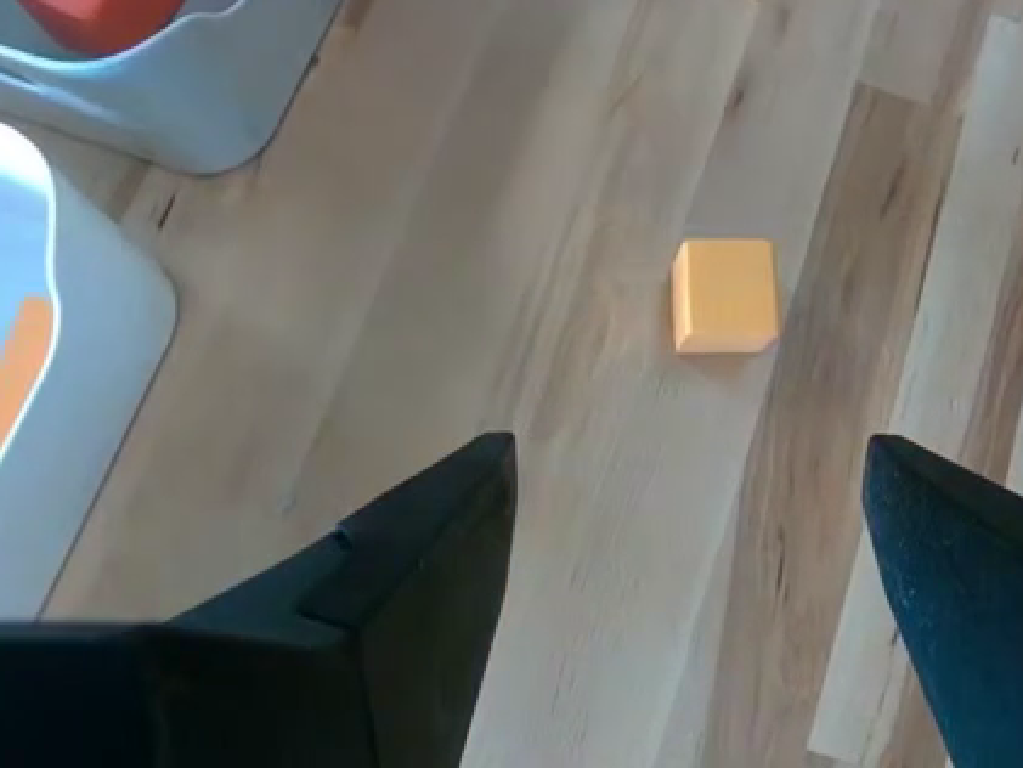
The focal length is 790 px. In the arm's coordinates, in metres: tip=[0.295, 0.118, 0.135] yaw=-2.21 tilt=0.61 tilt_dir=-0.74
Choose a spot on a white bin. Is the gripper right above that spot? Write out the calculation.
White bin: pixel (181, 100)
Spot straight below the gripper: (634, 515)
Gap right in the picture ≈ -0.130 m
Gap up in the picture ≈ 0.109 m
Picture right, in the arm's axes = (cos(yaw), sin(yaw)) = (cos(-2.21), sin(-2.21)) = (-0.597, -0.803)
Picture up, in the arm's axes = (-sin(yaw), cos(yaw)) = (0.803, -0.597)
Move = gap right × picture right + gap up × picture up = -0.130 × (-0.597, -0.803) + 0.109 × (0.803, -0.597) = (0.165, 0.039) m
Goal = tip + move = (0.295, 0.118) + (0.165, 0.039) = (0.460, 0.157) m
Distance to move = √(0.165² + 0.039²) = 0.170 m
Lined up (within 0.02 m)? 0.170 ≥ 0.02, so no
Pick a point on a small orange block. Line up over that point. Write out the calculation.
Small orange block: pixel (727, 278)
Spot straight below the gripper: (634, 515)
Gap right in the picture ≈ 0.026 m
Gap up in the picture ≈ 0.070 m
Picture right, in the arm's axes = (cos(yaw), sin(yaw)) = (cos(-2.21), sin(-2.21)) = (-0.597, -0.803)
Picture up, in the arm's axes = (-sin(yaw), cos(yaw)) = (0.803, -0.597)
Move = gap right × picture right + gap up × picture up = 0.026 × (-0.597, -0.803) + 0.070 × (0.803, -0.597) = (0.041, -0.063) m
Goal = tip + move = (0.295, 0.118) + (0.041, -0.063) = (0.336, 0.055) m
Distance to move = √(0.041² + (-0.063)²) = 0.075 m
Lined up to begin with (within 0.02 m)? 0.075 ≥ 0.02, so no
